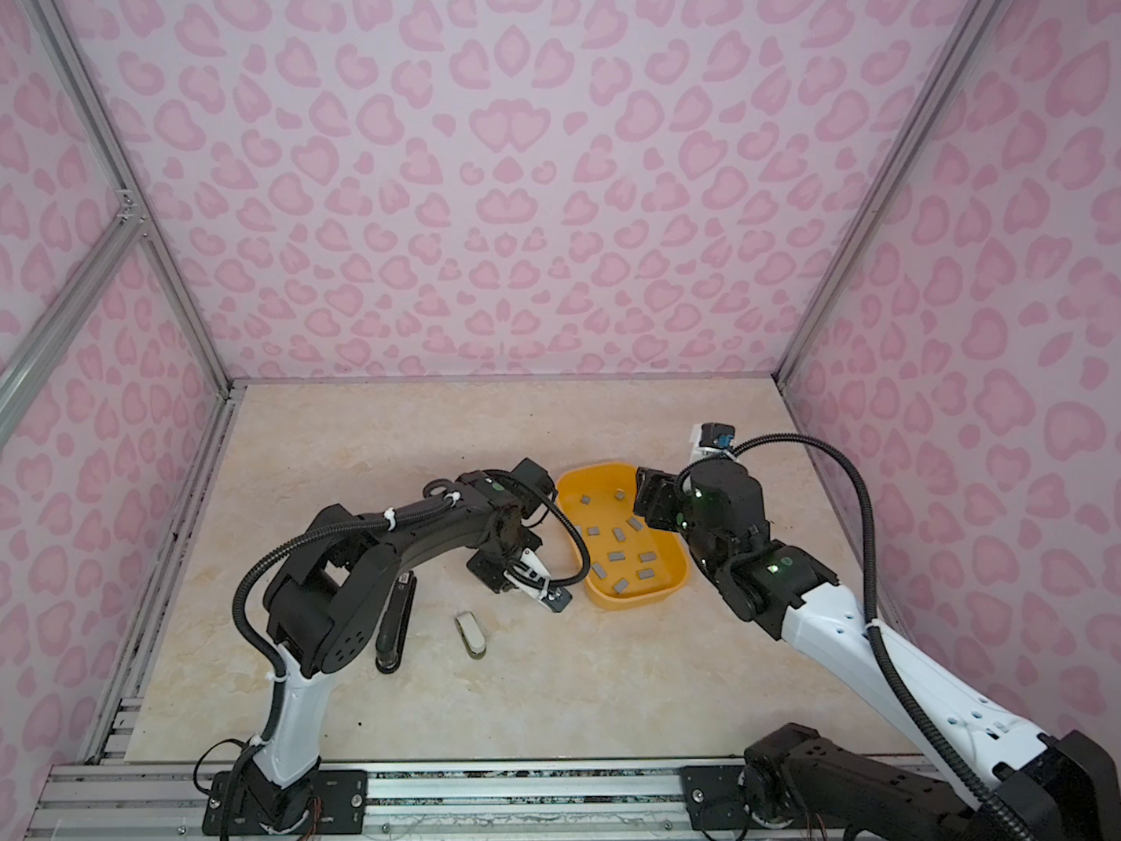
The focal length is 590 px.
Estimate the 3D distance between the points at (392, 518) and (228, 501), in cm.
61.8
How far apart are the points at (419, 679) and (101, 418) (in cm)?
62.2
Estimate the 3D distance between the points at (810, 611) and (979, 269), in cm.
61.1
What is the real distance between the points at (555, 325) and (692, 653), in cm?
63.6
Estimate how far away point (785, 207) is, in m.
0.984
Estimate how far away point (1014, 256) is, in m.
0.755
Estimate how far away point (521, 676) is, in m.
0.858
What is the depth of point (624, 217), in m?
0.998
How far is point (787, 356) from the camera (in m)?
1.219
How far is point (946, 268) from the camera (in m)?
0.858
